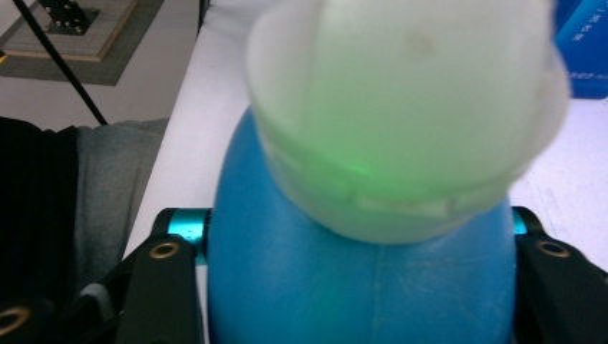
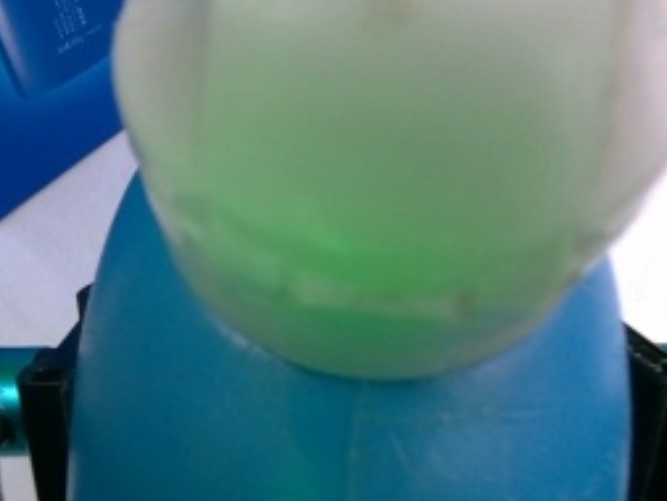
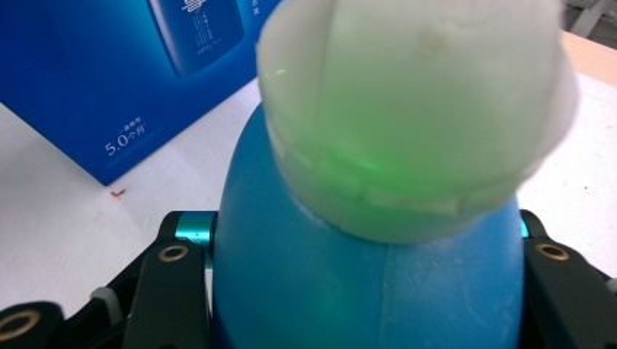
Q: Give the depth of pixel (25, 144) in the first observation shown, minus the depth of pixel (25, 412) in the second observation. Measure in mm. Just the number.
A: 264
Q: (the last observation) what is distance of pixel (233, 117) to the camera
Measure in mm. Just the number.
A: 281
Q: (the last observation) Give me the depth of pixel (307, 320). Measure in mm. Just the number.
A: 58
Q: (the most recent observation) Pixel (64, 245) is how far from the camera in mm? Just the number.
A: 224
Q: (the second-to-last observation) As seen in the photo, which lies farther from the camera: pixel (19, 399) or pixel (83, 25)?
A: pixel (83, 25)
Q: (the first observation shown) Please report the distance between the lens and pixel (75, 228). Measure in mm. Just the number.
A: 331
